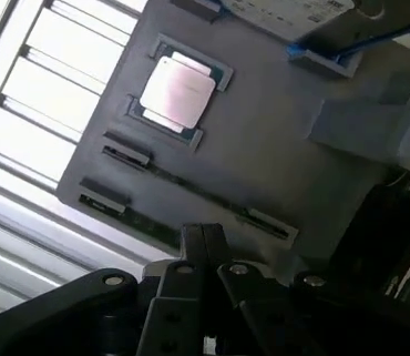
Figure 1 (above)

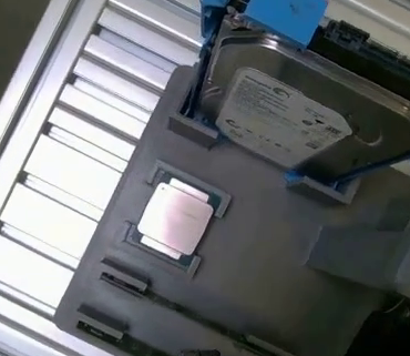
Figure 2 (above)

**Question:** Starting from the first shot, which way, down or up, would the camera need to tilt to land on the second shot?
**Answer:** up

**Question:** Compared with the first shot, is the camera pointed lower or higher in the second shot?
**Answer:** higher

